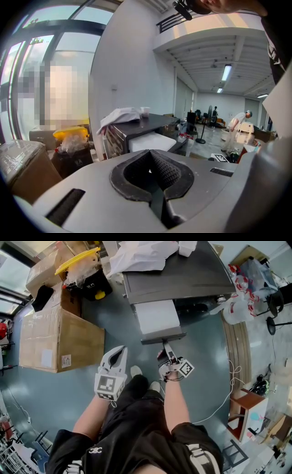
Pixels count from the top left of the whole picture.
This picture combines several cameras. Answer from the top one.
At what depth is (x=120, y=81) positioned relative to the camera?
102.9 centimetres

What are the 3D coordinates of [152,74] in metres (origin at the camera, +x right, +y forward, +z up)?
(0.111, 1.470, 0.978)

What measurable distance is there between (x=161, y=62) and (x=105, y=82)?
158.7 cm

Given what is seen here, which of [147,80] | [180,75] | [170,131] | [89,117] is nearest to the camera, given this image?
[170,131]

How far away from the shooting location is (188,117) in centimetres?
306.1

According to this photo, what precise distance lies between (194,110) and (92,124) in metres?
6.036

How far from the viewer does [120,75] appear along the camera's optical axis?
3.322ft

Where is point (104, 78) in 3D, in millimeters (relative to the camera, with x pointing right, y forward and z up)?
(-647, 852, 560)

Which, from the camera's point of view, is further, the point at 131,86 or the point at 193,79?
the point at 193,79

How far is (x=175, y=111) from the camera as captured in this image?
2.875 meters

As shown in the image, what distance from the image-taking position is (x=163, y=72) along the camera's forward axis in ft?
5.666

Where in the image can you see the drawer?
[150,142]

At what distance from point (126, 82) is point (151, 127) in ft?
3.399

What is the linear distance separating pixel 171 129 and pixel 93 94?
1.074 metres

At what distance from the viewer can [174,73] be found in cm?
213.7

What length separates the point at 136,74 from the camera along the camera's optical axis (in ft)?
3.961

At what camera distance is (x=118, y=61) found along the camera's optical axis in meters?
0.924

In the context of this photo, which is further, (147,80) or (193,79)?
(193,79)
